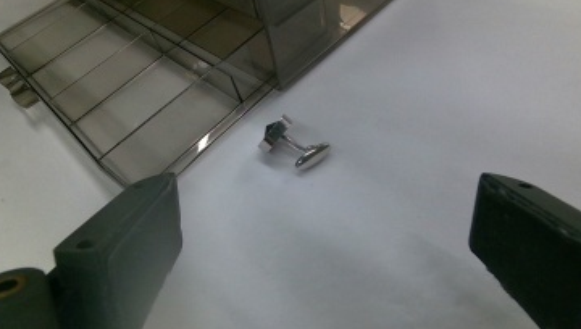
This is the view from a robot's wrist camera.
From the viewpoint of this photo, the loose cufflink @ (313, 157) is 14.4 cm away.
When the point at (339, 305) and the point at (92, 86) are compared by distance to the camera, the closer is the point at (339, 305).
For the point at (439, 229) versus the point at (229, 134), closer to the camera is the point at (439, 229).
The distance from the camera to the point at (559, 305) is 6.6 cm.
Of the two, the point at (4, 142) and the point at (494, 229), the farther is the point at (4, 142).
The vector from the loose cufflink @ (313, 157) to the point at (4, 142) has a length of 17.3 cm.
